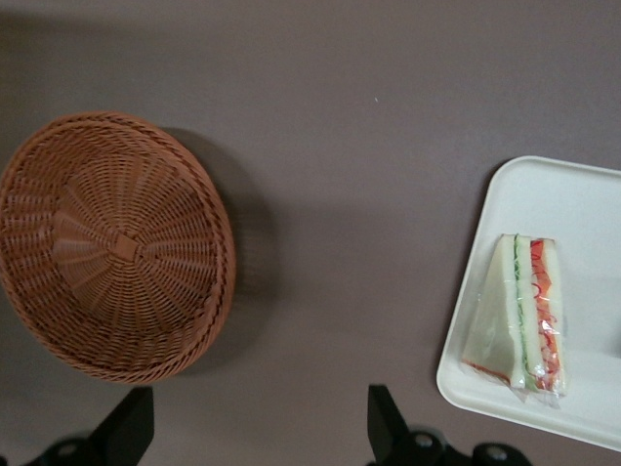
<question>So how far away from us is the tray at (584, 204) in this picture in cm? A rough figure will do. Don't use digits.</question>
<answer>thirty-six centimetres</answer>
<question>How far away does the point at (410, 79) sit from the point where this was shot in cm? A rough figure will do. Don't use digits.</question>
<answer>thirty-seven centimetres</answer>
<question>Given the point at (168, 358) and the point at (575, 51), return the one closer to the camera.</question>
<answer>the point at (575, 51)</answer>
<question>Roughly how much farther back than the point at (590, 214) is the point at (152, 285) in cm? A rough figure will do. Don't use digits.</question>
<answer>eight centimetres</answer>
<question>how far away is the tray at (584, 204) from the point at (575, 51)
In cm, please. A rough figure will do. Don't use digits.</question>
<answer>fourteen centimetres</answer>
